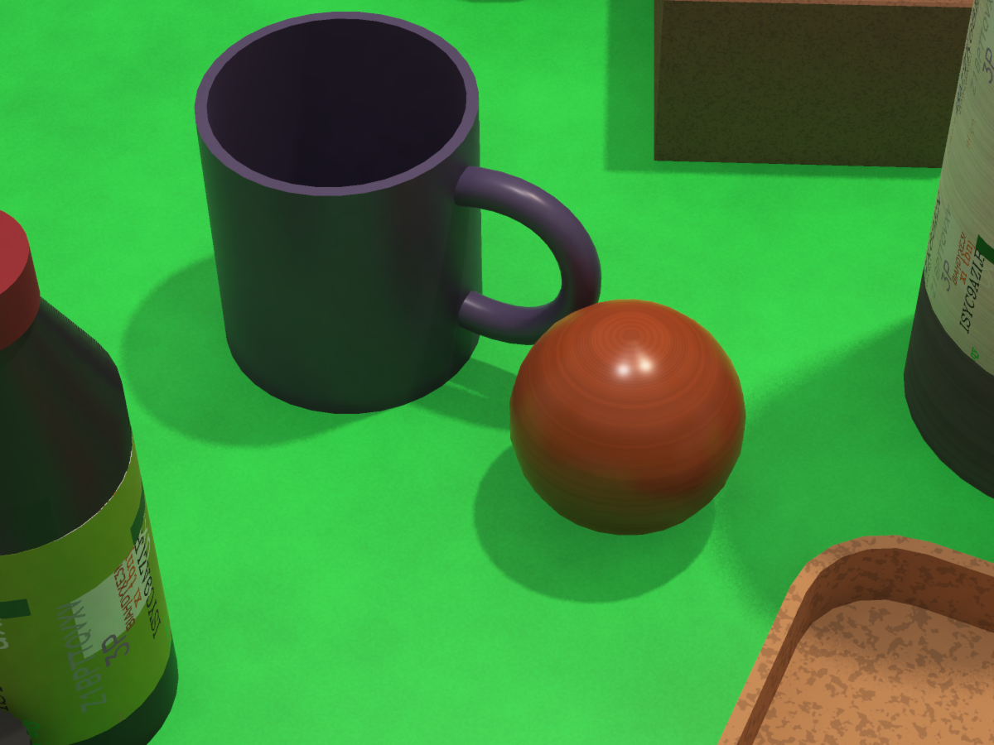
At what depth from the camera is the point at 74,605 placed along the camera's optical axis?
1.472 feet

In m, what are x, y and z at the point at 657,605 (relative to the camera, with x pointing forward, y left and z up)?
(0.523, -0.038, -0.056)

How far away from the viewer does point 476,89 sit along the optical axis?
0.54m

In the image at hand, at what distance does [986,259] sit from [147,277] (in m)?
0.23

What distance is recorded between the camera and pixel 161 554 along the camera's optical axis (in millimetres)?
535

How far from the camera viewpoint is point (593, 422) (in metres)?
0.50

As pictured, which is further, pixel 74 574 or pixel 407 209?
pixel 407 209

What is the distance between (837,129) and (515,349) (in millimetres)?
117

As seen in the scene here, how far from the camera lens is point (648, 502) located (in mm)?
506

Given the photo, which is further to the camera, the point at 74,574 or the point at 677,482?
the point at 677,482

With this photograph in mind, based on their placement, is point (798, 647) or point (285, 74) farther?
point (285, 74)

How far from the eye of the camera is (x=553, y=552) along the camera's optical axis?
0.54 meters

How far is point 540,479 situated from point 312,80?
12.8 centimetres

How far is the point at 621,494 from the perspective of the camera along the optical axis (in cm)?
50.4

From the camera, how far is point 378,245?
524 millimetres

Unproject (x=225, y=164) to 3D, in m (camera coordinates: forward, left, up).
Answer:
(0.517, 0.064, 0.049)

